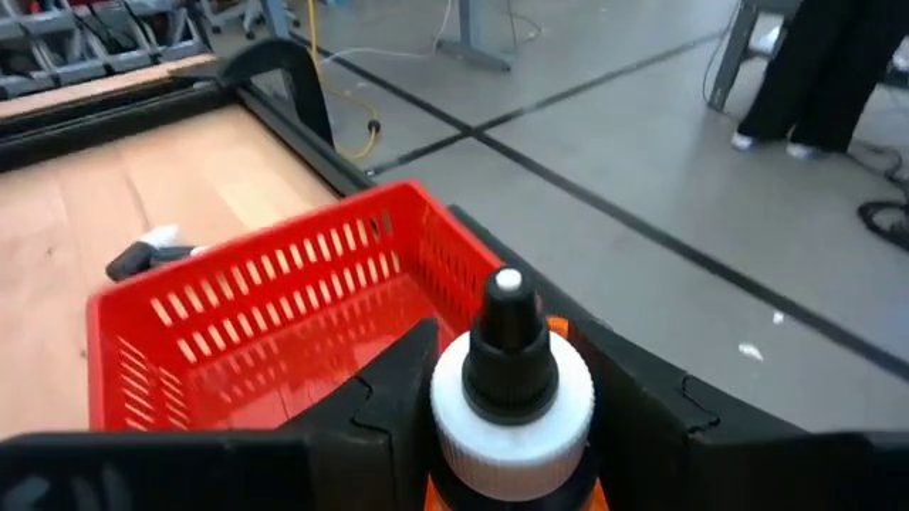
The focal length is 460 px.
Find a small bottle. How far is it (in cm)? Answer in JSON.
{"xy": [513, 383], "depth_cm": 7.1}
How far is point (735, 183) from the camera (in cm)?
173.9
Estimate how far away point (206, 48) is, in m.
1.78
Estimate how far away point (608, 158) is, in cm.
189.9
